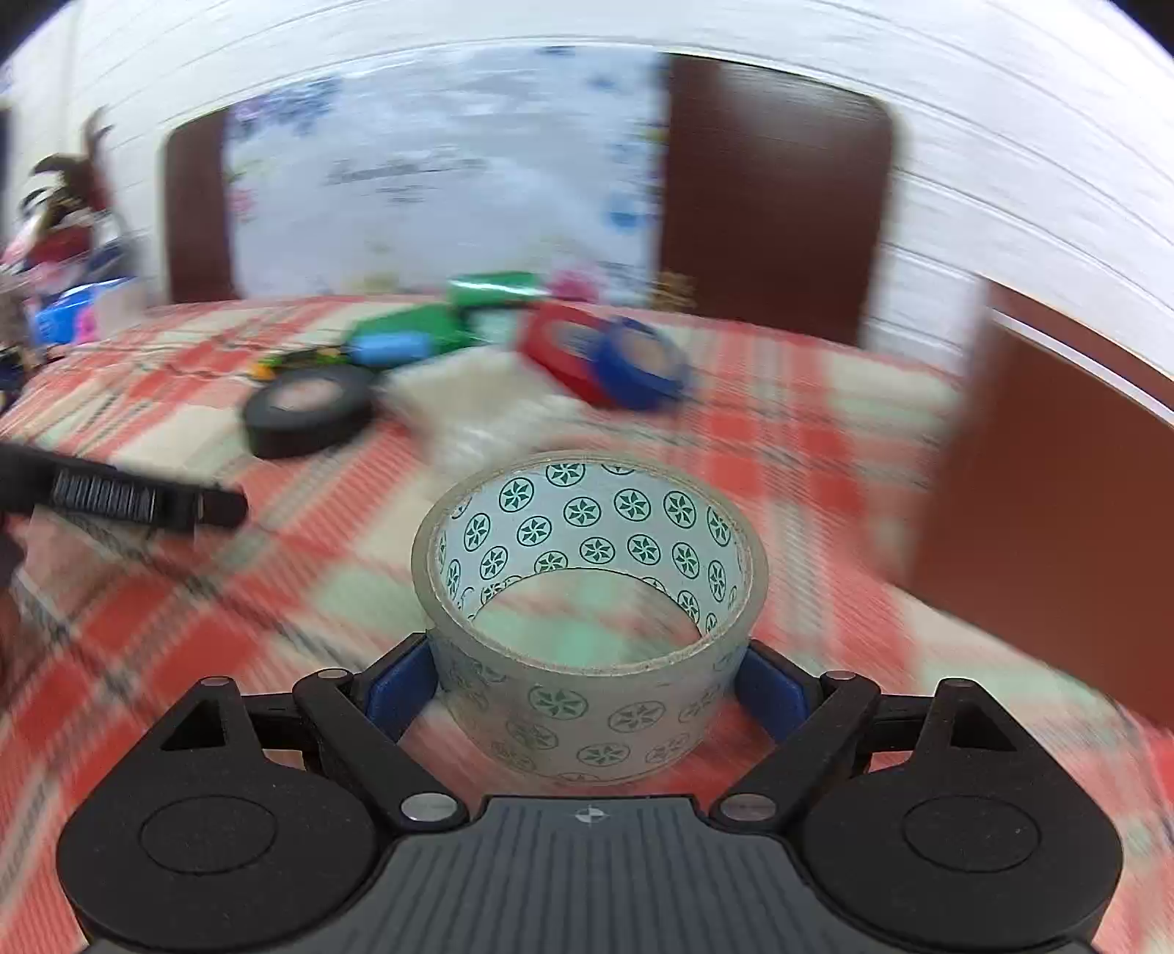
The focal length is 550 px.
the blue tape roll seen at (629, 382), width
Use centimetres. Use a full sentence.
To fit around the blue tape roll seen at (629, 382), the fingers should spread 5.2 cm.
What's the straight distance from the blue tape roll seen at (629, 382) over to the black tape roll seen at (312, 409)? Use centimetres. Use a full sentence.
The vector from the blue tape roll seen at (629, 382) to the black tape roll seen at (312, 409) has a length of 15.9 cm.
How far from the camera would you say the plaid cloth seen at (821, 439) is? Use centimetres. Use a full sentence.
The plaid cloth seen at (821, 439) sits 27.4 cm from the camera.
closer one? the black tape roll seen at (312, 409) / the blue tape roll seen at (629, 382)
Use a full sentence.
Out of the black tape roll seen at (312, 409) and the blue tape roll seen at (629, 382), closest to the camera is the black tape roll.
